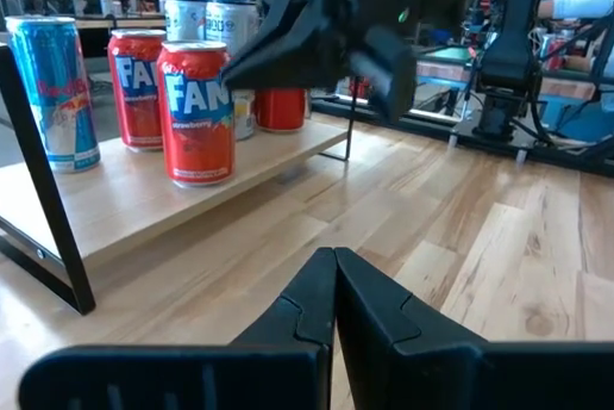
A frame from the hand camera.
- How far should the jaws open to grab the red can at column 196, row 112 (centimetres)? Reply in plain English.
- The real width of the red can at column 196, row 112 is roughly 6.2 centimetres.
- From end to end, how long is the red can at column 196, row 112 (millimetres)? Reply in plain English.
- Based on the photo, the length of the red can at column 196, row 112 is estimated at 123 millimetres.
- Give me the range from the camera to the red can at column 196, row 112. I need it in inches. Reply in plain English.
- The red can at column 196, row 112 has a depth from the camera of 13.0 inches.
